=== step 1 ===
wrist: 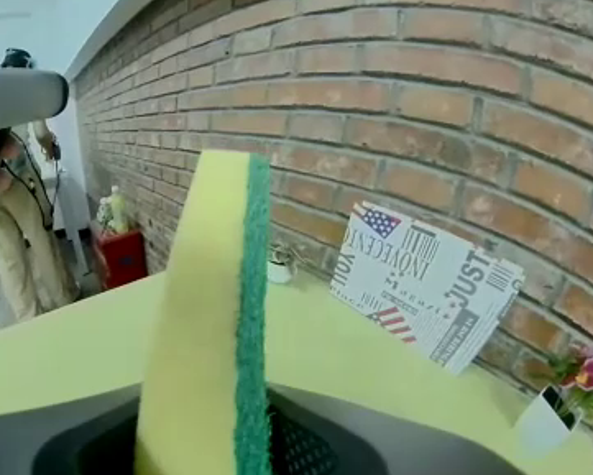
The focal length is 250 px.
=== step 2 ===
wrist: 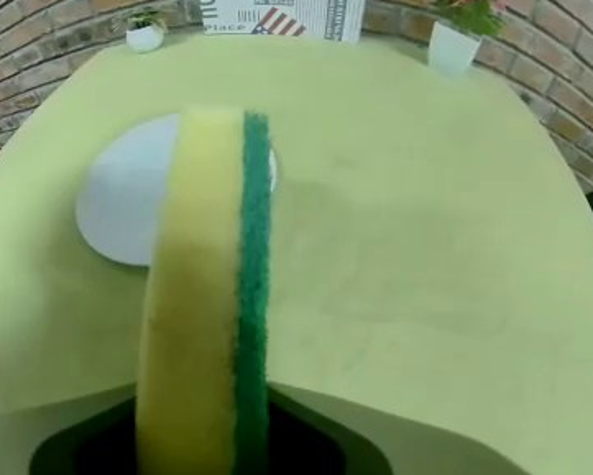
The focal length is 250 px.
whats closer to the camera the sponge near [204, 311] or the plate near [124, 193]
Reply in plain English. The sponge is nearer.
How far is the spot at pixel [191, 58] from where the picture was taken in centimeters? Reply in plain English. Its depth is about 29.9 cm.
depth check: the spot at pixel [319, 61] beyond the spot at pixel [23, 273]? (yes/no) Yes
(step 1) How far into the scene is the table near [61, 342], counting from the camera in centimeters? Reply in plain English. About 21.0 cm.
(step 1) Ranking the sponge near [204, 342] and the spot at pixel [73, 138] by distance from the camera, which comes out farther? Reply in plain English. The spot at pixel [73, 138] is farther.
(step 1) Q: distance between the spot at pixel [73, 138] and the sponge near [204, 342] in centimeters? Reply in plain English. Close to 254.4 cm.
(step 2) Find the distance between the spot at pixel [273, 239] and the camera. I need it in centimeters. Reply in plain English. The depth is 15.7 cm.
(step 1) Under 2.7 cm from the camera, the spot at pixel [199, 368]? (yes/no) No
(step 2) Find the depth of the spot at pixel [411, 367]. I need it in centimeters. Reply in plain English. The camera is 12.8 cm from the spot at pixel [411, 367].
